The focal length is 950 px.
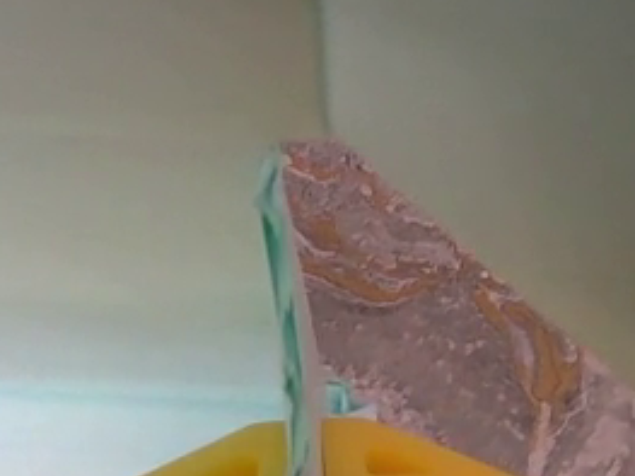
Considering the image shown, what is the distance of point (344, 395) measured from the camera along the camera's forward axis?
209 mm

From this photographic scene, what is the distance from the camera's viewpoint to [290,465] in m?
0.085

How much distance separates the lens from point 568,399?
0.686 ft

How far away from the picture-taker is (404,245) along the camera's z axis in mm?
218

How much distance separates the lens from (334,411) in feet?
0.683

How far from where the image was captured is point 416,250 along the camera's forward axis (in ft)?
0.716

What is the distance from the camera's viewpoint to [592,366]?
211 mm

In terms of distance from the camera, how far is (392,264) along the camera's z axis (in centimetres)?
21.7

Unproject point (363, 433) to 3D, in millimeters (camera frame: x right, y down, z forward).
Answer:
(4, 18, 91)

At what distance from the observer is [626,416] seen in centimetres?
20.9

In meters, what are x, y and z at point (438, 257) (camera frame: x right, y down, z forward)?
(0.027, 0.004, 0.218)
